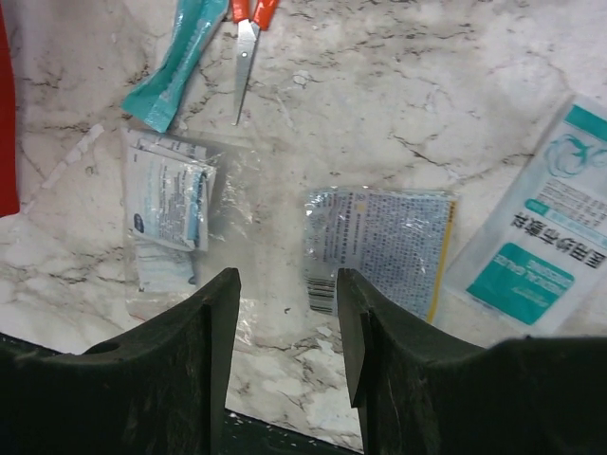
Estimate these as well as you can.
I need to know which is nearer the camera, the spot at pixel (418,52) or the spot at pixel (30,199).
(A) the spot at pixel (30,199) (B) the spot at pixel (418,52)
(B) the spot at pixel (418,52)
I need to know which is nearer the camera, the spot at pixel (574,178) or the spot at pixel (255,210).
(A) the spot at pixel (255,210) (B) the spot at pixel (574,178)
(B) the spot at pixel (574,178)
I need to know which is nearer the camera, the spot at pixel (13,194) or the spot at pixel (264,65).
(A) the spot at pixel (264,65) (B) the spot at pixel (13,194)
(A) the spot at pixel (264,65)
